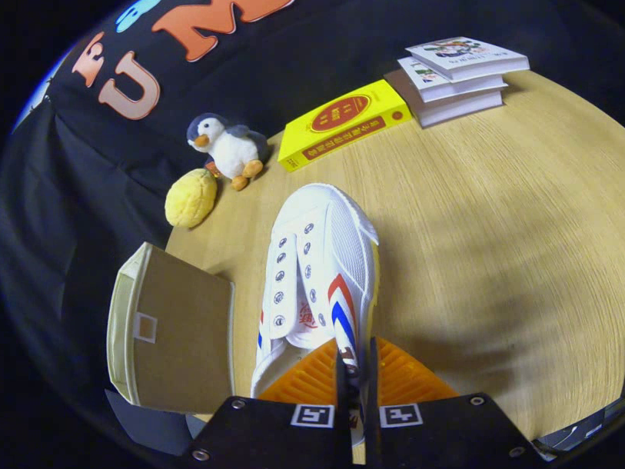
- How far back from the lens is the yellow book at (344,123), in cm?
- ~40.3 centimetres
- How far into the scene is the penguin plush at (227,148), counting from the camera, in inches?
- ~20.8 inches
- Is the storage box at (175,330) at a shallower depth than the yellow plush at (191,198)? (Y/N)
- Y
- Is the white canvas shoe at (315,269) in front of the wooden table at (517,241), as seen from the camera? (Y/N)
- Y
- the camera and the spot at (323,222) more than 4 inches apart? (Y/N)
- Y
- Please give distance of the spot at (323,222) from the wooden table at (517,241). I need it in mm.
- ~193 millimetres
